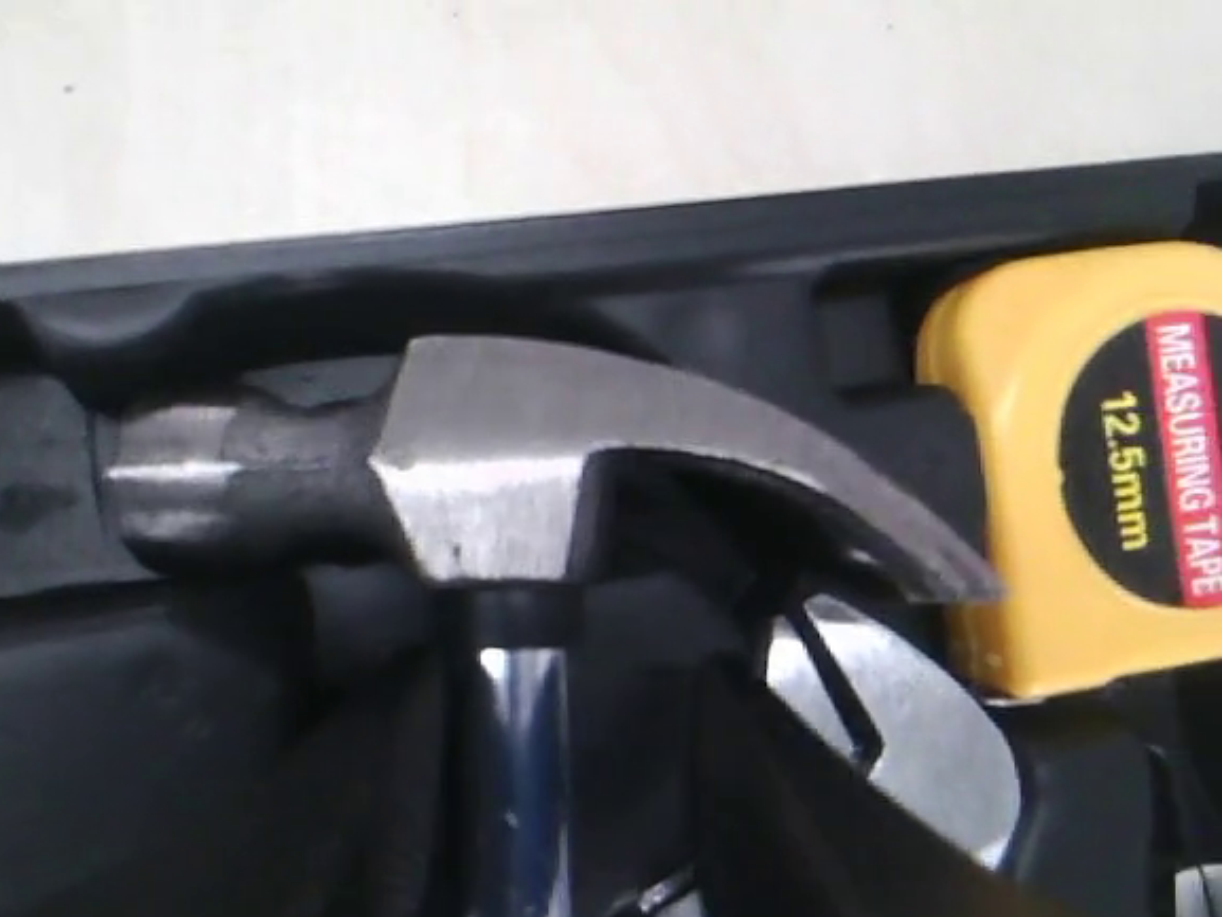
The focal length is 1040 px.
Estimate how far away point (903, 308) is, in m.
0.156
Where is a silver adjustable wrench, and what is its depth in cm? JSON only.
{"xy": [905, 740], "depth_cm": 13.7}
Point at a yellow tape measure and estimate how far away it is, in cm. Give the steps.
Position in the image: (1085, 466)
Edges: (1070, 255), (1070, 689)
Size in pixels = 689 − 255 = 434 px
Real size ≈ 6.0 cm
Depth = focal length × real size ÷ size in pixels = 1040 × 6.0 ÷ 434 = 14.4 cm
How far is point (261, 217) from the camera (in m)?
0.146
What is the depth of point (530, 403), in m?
0.100
